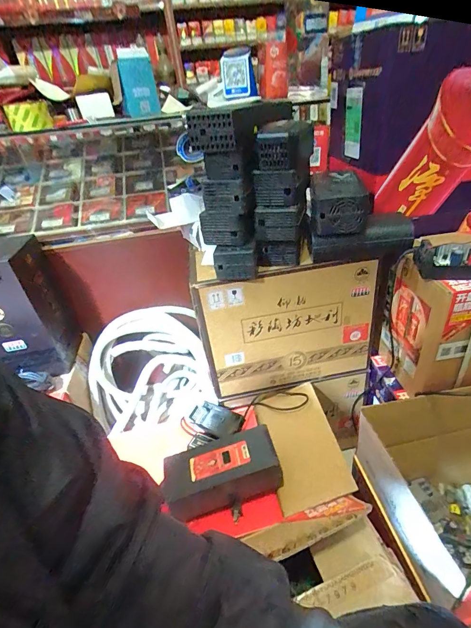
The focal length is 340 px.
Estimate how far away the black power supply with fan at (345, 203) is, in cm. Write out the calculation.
Edge pixels: (340, 170), (340, 236)
Physical span ≈ 13.0 cm
Apparent span = 236 - 170 = 66 px
Distance from the camera = focal length * physical span / apparent span = 340 * 13.0 / 66 = 67.0 cm
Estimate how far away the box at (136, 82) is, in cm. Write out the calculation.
Edge pixels: (133, 46), (143, 117)
Physical span ≈ 17.7 cm
Apparent span = sqrt((143 - 133)^2 + (117 - 46)^2) = 72 px
Distance from the camera = focal length * physical span / apparent span = 340 * 17.7 / 72 = 83.6 cm
